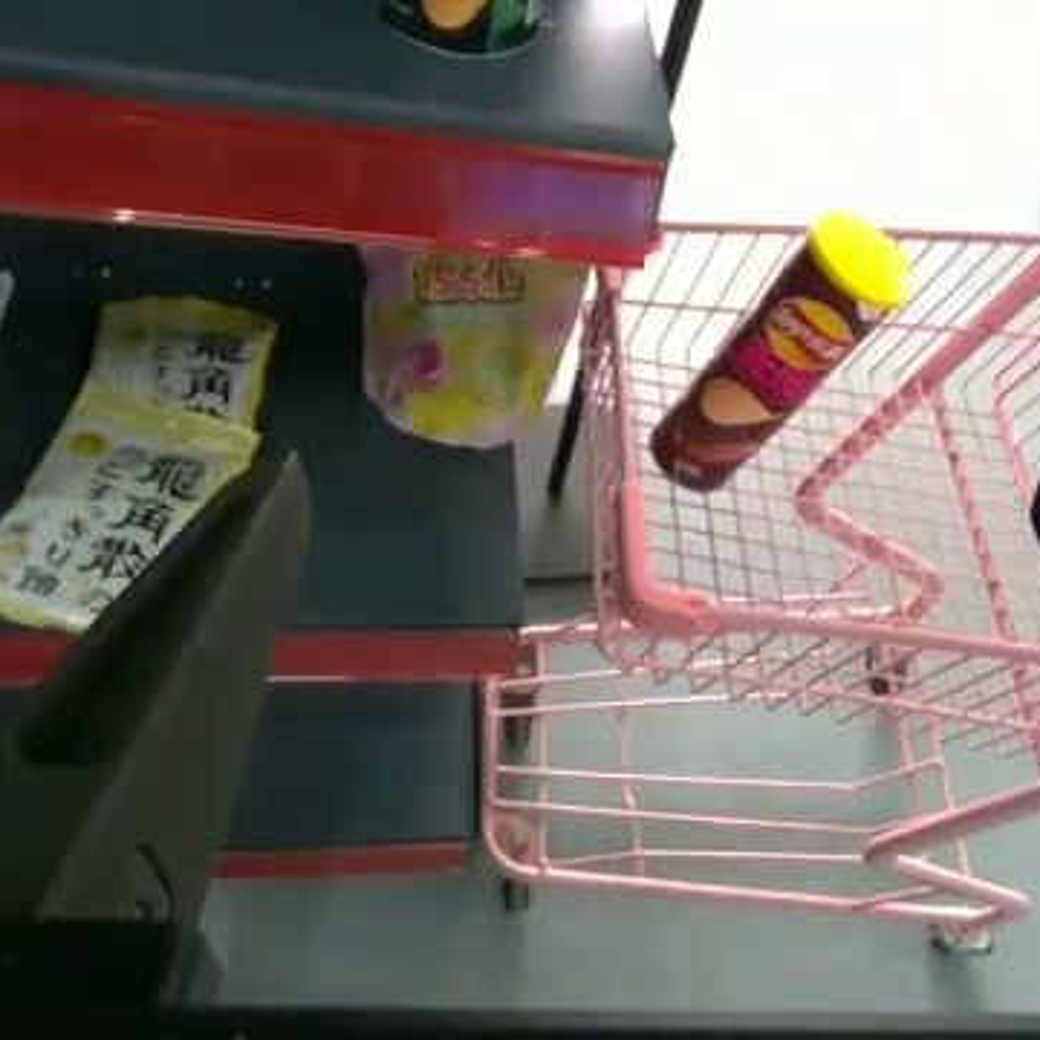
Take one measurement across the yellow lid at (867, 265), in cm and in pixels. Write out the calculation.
True size ≈ 6.4 cm
Endpoints: (821, 219), (903, 301)
Size in pixels = sqrt((903 - 821)^2 + (301 - 219)^2) = 116 px
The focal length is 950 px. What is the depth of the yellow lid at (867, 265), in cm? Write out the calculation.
Distance from the camera = focal length * true size / size in pixels = 950 * 6.4 / 116 = 52.4 cm
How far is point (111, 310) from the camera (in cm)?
74.8
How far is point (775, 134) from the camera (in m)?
2.101
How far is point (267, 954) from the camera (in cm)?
99.4
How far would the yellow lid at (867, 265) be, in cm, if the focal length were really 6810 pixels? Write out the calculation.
Distance from the camera = focal length * true size / size in pixels = 6810 * 6.4 / 116 = 375.7 cm
